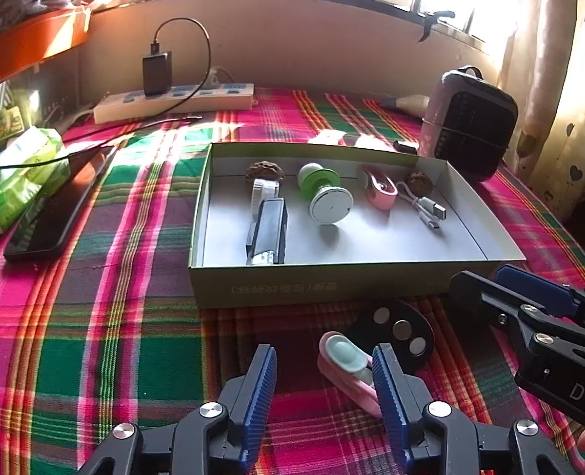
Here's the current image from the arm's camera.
(1) what depth is point (493, 168) at
A: 31.6cm B: 44.2cm
Solution: A
(2) From the open cardboard box at pixel (324, 286), how far is the pink clip at pixel (379, 186)?
A: 6.3cm B: 13.2cm C: 3.0cm
Solution: B
(3) From the camera, how far is the pink clip at pixel (379, 186)?
A: 80.7cm B: 14.4cm C: 45.4cm D: 25.6cm
Solution: D
(4) How distant is point (152, 424) from the charger at pixel (156, 74)?
A: 354.5cm B: 88.5cm C: 177.2cm D: 44.2cm
Solution: D
(5) Is the camera more than 70cm away from the charger at pixel (156, 74)?
A: Yes B: No
Solution: B
(6) Give me the depth of the open cardboard box at pixel (324, 286).
A: 16.3cm B: 28.9cm
Solution: A
(7) Give me the depth of point (543, 380).
A: 9.4cm B: 6.4cm
Solution: B
